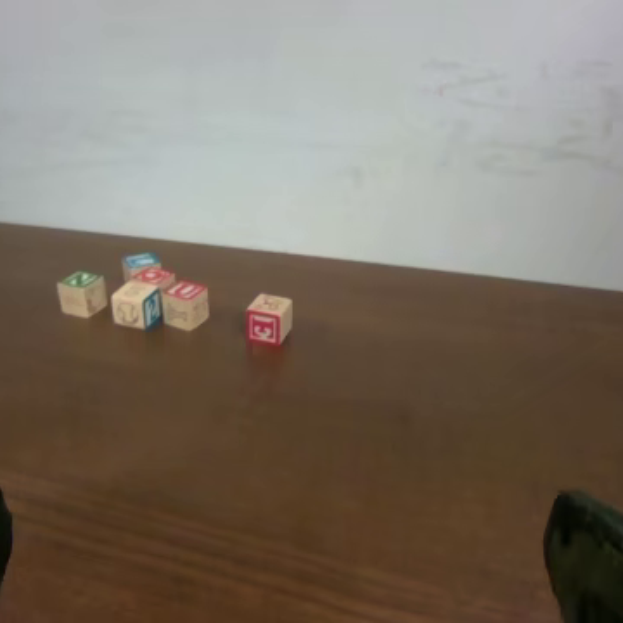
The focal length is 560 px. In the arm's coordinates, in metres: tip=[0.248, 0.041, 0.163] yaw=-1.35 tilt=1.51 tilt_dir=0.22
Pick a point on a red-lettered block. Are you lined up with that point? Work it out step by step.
Red-lettered block: at (270, 308)
Spot straight below the gripper: below the picture
Error right in the picture ≈ -0.004 m
Error up in the picture ≈ 0.349 m
Picture right, in the arm's axes = (cos(yaw), sin(yaw)) = (cos(-1.35), sin(-1.35)) = (0.219, -0.976)
Picture up, in the arm's axes = (-sin(yaw), cos(yaw)) = (0.976, 0.219)
Move = error right × picture right + error up × picture up = -0.004 × (0.219, -0.976) + 0.349 × (0.976, 0.219) = (0.340, 0.080) m
New position = tip + move = (0.248, 0.041) + (0.340, 0.080) = (0.588, 0.121) m
Length of the move = √(0.340² + 0.080²) = 0.349 m
Lined up (within 0.02 m)? 0.349 ≥ 0.02, so no
